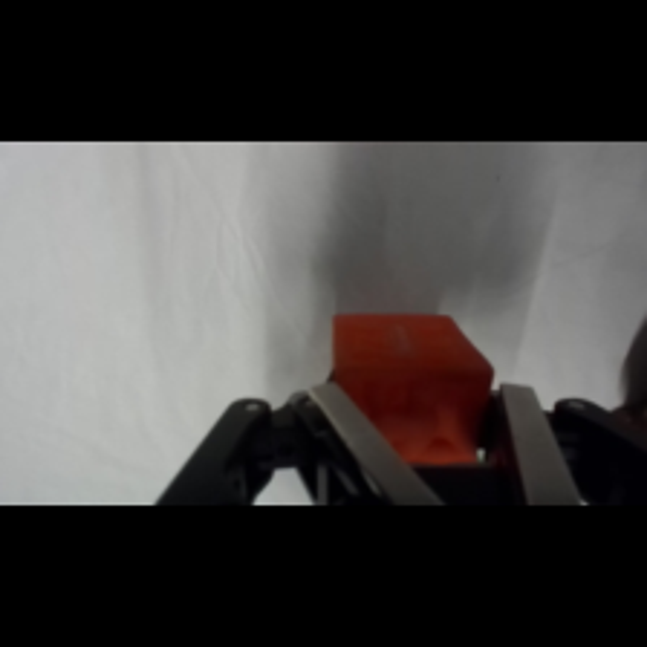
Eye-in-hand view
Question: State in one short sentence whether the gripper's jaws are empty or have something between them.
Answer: The gripper's jaws have something between them.

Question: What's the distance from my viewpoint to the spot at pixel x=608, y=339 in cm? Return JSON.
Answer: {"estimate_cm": 19.6}

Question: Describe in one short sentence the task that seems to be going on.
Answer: A gripper seems to be picking up or holding a red block above a white surface.

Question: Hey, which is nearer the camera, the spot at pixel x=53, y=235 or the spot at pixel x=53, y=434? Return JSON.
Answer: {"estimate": "spot at pixel x=53, y=235"}

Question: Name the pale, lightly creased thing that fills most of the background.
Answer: A white cloth or sheet-like surface

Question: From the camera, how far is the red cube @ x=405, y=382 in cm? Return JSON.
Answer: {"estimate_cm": 11.7}

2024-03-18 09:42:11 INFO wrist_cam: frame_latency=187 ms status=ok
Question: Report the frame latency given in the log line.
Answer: 187 ms

